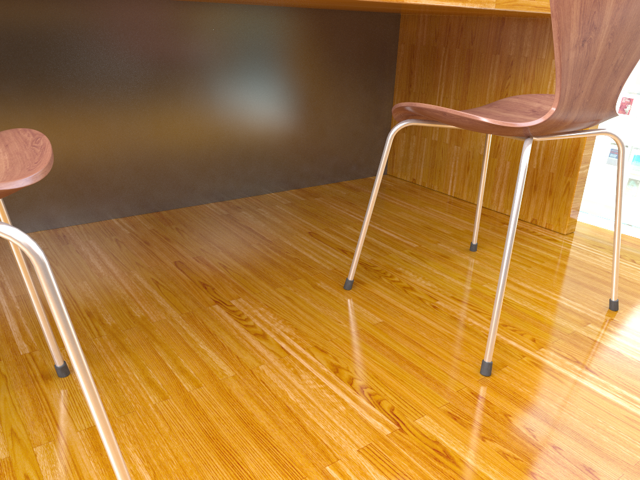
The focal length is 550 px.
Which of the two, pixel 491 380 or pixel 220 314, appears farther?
pixel 220 314

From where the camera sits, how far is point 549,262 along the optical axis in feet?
4.43

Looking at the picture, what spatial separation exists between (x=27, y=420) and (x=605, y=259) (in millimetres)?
1289

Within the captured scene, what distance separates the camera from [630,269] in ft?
4.36

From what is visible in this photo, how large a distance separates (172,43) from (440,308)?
38.0 inches

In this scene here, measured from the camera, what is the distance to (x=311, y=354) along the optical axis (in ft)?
3.07

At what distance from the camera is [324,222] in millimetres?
1548

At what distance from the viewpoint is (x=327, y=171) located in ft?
6.22

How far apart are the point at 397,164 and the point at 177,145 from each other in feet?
2.70

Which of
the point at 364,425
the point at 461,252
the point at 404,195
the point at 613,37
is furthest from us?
the point at 404,195

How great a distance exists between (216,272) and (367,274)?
34 cm

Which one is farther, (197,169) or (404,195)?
(404,195)

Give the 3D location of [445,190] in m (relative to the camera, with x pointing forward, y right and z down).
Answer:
(1.85, 0.42, -0.16)

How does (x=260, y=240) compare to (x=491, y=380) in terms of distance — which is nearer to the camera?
(x=491, y=380)

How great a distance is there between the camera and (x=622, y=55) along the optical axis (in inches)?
34.5

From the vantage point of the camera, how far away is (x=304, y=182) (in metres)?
1.85

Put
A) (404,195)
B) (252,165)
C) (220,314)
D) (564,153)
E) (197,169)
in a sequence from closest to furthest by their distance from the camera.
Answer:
(220,314) < (564,153) < (197,169) < (252,165) < (404,195)

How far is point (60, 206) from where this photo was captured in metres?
1.41

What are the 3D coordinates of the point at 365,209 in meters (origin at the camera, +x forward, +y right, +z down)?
(1.68, 0.14, -0.09)

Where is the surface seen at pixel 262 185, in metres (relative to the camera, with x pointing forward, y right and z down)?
(1.76, -0.18, -0.17)

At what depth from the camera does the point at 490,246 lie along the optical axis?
56.4 inches

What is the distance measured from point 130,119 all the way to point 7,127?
0.29m

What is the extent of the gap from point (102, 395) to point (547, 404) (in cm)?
66
